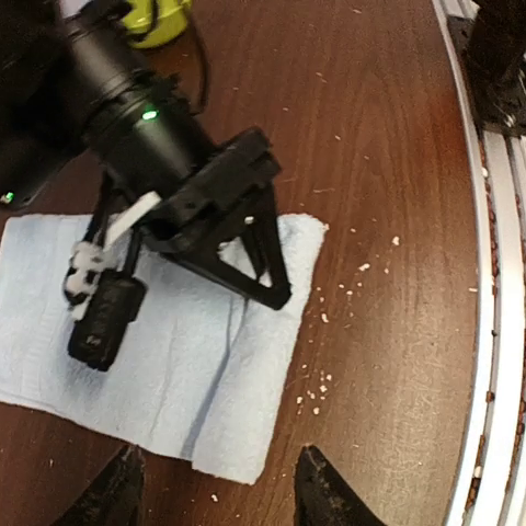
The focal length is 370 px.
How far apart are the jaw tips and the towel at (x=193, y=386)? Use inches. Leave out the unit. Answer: 5.7
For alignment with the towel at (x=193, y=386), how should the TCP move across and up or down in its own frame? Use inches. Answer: left: 0.6; down: 3.1
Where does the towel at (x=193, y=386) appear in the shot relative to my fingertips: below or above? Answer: above
